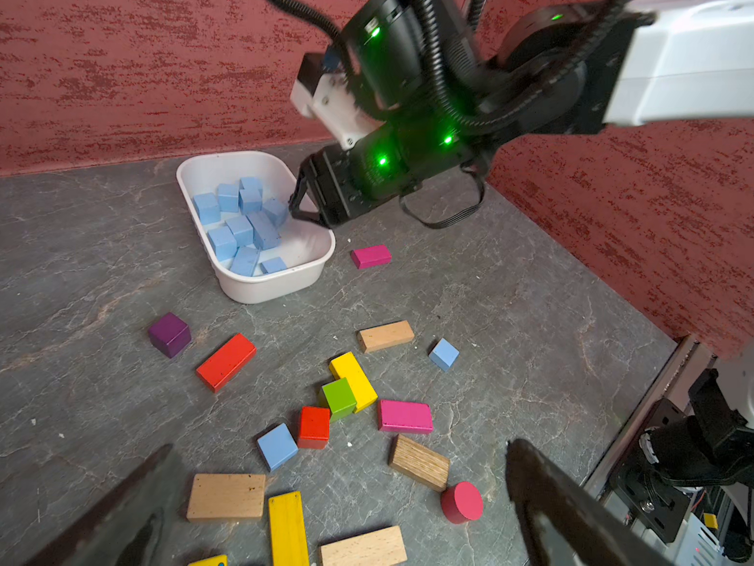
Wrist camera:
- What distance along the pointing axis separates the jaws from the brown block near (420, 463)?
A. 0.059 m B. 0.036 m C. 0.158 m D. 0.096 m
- C
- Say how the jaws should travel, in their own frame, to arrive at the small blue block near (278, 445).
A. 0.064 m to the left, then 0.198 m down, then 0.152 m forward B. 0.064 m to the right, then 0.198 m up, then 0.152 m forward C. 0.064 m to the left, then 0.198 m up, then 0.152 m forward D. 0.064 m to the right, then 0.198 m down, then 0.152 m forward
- A
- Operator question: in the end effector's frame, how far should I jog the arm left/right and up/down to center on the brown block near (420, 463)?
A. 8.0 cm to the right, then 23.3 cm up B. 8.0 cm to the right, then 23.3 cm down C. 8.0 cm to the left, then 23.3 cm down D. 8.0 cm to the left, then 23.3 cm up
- B
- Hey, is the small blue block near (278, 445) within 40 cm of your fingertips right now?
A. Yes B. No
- A
